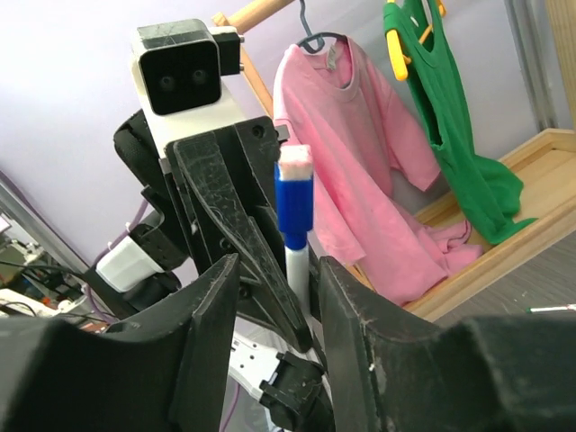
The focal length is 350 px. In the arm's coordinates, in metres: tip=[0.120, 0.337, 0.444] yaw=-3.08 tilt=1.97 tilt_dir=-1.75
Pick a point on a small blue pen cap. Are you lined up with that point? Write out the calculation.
Small blue pen cap: at (294, 193)
Spot straight below the gripper: (289, 280)
Offset right in the picture ≈ 0.024 m
Offset up in the picture ≈ -0.022 m, ignoring height (the point only appears above the landing spot because of the viewpoint)
Picture right, in the arm's axes = (cos(yaw), sin(yaw)) = (cos(-3.08), sin(-3.08)) = (-0.998, -0.062)
Picture up, in the arm's axes = (-sin(yaw), cos(yaw)) = (0.062, -0.998)
Move = offset right * picture right + offset up * picture up = 0.024 * (-0.998, -0.062) + (-0.022) * (0.062, -0.998) = (-0.025, 0.020) m
Target = tip + move = (0.120, 0.337) + (-0.025, 0.020) = (0.095, 0.357) m
Distance to move = sqrt((-0.025)^2 + 0.020^2) = 0.032 m
Lined up (within 0.02 m)? 0.032 >= 0.02, so no
